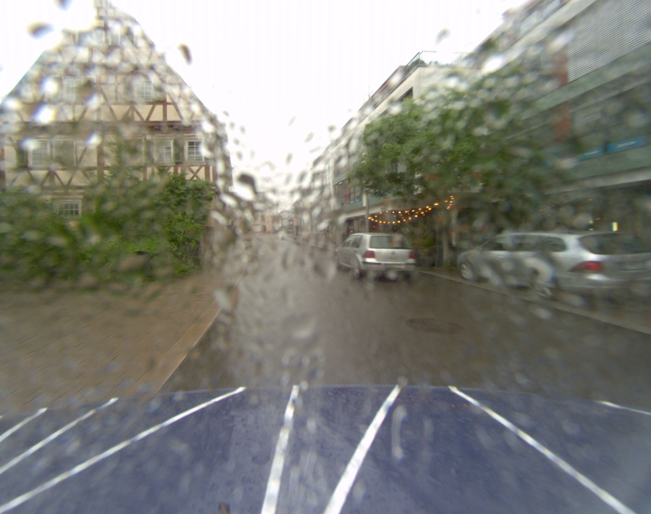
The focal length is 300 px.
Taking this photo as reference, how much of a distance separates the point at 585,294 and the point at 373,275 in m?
4.09

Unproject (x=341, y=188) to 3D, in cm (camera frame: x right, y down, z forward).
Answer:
(131, -639, 2807)

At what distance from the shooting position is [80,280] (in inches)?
343

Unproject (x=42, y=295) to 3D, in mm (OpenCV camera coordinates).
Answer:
(-7413, 1012, 7351)

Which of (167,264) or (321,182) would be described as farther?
(321,182)

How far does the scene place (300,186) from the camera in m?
47.3

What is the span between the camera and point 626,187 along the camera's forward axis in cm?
1040

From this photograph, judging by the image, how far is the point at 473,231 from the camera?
78.2 ft

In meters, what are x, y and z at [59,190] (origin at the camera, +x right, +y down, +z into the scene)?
(-12.60, -3.11, 12.99)

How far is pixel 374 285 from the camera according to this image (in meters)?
8.95

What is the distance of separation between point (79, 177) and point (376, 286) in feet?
47.6

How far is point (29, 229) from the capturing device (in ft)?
26.7

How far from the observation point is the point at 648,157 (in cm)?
959

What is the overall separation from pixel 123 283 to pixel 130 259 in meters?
1.09

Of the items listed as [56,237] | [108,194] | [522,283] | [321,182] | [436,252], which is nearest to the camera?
[522,283]

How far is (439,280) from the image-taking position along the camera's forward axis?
1031cm

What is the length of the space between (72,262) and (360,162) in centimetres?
1148

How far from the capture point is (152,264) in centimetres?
873

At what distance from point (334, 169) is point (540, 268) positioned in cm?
2444

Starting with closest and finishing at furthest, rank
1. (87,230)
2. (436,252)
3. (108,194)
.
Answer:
(108,194) → (436,252) → (87,230)

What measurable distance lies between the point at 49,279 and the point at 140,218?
4.15 m

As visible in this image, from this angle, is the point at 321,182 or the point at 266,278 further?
the point at 321,182

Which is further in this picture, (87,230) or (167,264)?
(87,230)
